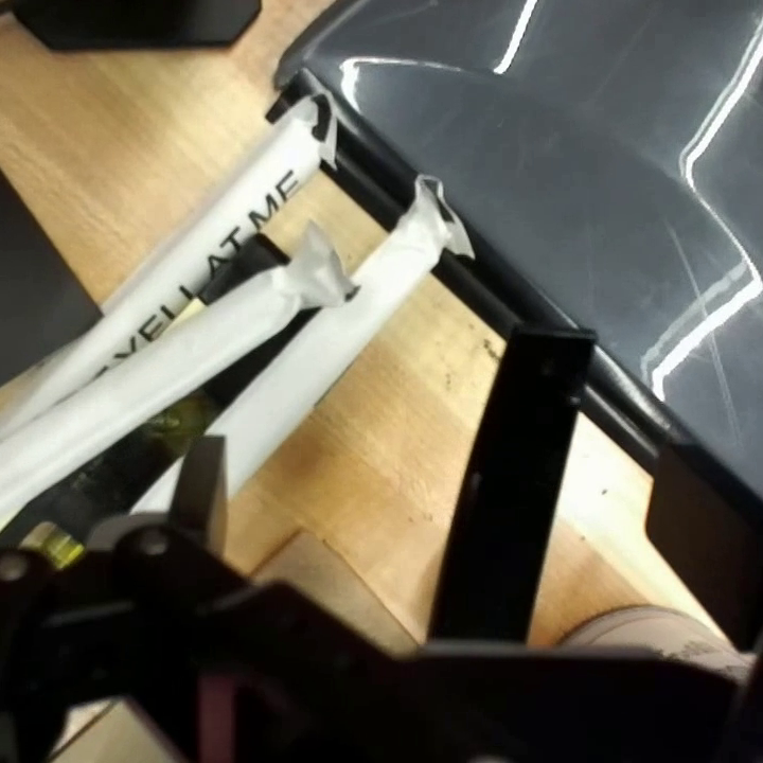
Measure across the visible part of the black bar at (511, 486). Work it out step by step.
Physical size ≈ 1.7 cm
Endpoints: (464, 475), (558, 497)
Size in pixels = √((558 − 464)² + (497 − 475)²) = 97 px
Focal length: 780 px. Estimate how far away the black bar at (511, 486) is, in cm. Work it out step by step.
Distance from the camera = focal length × physical size / size in pixels = 780 × 1.7 / 97 = 13.7 cm
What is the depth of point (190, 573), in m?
0.106
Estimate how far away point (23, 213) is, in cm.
20.5
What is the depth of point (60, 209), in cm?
20.9
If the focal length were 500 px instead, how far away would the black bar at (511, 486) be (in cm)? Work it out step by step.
Distance from the camera = focal length × physical size / size in pixels = 500 × 1.7 / 97 = 8.8 cm
